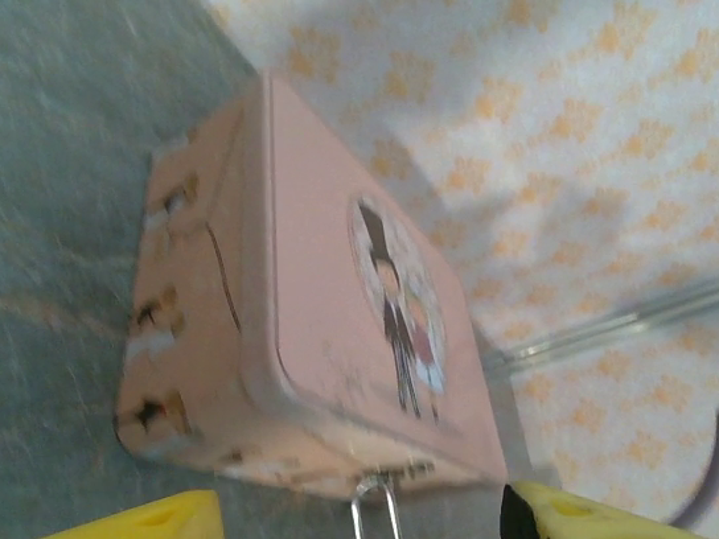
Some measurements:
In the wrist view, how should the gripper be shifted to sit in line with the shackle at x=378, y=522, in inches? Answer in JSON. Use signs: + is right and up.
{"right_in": 0.3, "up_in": -8.1}
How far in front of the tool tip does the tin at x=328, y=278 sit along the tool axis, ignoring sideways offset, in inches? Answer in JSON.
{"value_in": 5.5}
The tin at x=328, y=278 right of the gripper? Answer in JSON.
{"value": false}
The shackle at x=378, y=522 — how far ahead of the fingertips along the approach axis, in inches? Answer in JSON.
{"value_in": 7.4}
